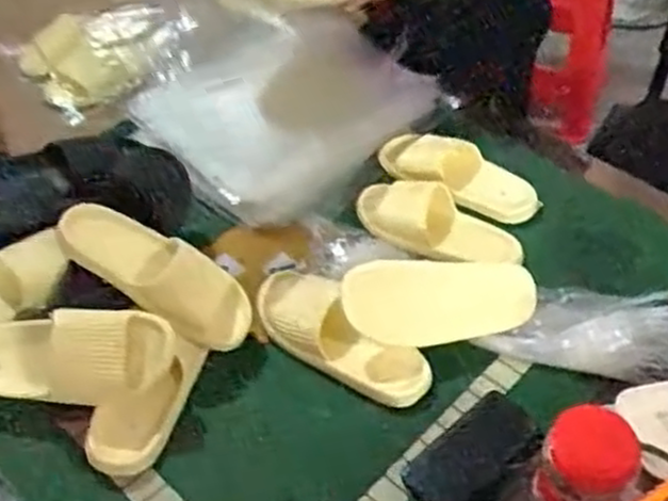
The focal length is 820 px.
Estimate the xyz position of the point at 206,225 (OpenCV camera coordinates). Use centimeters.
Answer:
(-17.9, -3.5, 115.8)

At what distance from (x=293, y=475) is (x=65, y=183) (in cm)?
48.2

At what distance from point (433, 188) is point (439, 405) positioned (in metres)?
0.312

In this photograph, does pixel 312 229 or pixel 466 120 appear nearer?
pixel 312 229

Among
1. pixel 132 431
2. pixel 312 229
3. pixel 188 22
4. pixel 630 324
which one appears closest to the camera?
pixel 132 431

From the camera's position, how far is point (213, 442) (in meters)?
0.944

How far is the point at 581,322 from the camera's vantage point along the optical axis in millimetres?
1006

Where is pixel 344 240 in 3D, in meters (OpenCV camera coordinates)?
(0.014, -0.014, 1.112)

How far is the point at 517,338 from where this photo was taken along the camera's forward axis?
998mm

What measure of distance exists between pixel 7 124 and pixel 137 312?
1.808 feet

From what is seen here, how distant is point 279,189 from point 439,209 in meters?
0.284

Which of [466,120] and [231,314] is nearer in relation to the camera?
[231,314]

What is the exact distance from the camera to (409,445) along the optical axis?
926 millimetres

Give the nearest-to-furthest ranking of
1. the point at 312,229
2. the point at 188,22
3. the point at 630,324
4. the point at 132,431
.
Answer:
the point at 132,431 → the point at 630,324 → the point at 312,229 → the point at 188,22

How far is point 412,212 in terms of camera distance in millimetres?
1123

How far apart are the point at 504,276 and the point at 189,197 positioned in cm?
45.1

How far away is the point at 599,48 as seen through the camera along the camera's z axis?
6.630ft

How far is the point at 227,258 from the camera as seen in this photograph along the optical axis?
1.129 metres

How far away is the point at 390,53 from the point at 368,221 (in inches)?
12.26

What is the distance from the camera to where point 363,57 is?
4.227 ft

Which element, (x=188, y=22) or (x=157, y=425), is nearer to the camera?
(x=157, y=425)

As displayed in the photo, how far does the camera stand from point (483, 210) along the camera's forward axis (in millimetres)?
1181

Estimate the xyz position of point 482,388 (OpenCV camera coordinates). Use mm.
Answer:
(178, 166, 985)
